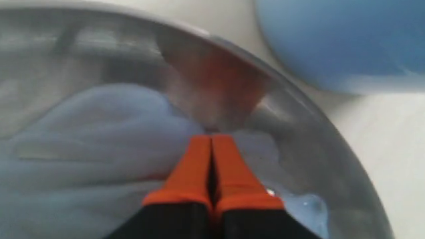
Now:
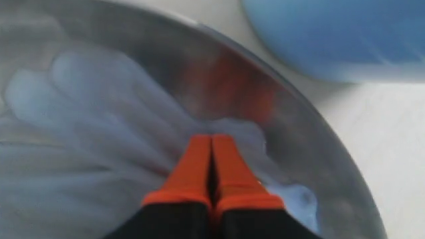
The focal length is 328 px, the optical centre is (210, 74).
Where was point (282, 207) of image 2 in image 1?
on the gripper
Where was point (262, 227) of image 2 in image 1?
on the gripper
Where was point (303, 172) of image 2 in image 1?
[318, 178]
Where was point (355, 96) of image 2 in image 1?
[363, 106]
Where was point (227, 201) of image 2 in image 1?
on the gripper
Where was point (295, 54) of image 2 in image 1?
[311, 65]
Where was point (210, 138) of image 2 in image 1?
on the gripper
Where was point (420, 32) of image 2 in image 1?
out of view
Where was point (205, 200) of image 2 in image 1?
on the gripper
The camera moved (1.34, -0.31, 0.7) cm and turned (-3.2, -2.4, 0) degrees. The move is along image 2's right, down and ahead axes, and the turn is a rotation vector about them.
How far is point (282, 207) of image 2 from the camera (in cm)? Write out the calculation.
In image 1: it moves with the camera, so can't triangulate
Depth ≈ 7.6 cm
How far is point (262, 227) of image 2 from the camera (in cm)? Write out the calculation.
In image 1: it moves with the camera, so can't triangulate
Depth ≈ 6.6 cm
